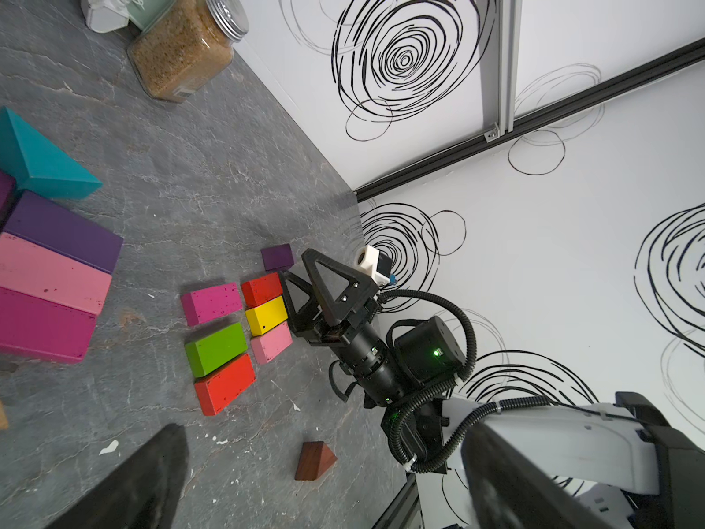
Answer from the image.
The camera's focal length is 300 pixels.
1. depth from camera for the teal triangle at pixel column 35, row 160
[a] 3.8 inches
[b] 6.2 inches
[b]
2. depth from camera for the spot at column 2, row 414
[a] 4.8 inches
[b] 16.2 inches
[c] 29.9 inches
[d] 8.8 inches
[a]
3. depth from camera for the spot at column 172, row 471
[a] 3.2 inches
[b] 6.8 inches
[a]
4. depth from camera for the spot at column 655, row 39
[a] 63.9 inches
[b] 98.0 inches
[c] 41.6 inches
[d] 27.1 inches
[d]
